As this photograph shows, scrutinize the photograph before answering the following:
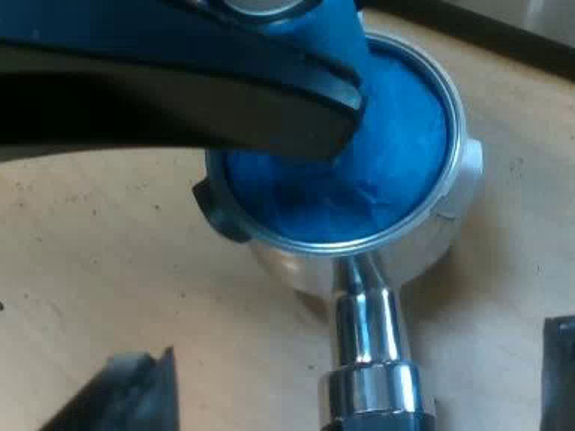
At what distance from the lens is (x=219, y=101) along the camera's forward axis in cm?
15.3

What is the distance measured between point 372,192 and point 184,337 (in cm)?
8.7

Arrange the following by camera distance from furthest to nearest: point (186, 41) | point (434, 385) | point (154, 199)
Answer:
point (154, 199) > point (434, 385) > point (186, 41)

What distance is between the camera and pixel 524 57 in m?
0.28

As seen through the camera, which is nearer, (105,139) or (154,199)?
(105,139)

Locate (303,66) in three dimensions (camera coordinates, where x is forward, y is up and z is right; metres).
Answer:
(0.159, 0.026, 0.003)

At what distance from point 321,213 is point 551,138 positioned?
10.4 centimetres

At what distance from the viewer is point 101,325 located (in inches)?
10.28

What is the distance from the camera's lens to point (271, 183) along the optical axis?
19.4 centimetres

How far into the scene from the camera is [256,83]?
0.15 m

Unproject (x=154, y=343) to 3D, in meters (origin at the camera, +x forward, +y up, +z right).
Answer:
(0.255, -0.035, -0.036)

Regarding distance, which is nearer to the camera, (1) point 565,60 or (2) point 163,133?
(2) point 163,133

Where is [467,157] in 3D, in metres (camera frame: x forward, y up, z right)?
(0.191, 0.012, 0.038)

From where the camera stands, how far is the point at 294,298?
253 millimetres

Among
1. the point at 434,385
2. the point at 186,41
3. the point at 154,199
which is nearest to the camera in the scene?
the point at 186,41

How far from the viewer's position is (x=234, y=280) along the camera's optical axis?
0.854 feet

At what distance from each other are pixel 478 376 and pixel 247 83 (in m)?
0.11

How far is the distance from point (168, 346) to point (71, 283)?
0.04m

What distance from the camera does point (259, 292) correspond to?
0.841ft

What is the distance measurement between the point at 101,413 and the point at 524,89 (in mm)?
204

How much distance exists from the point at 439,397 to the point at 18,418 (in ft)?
0.37

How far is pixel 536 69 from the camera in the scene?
0.28 meters

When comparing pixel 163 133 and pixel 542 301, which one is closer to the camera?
pixel 163 133
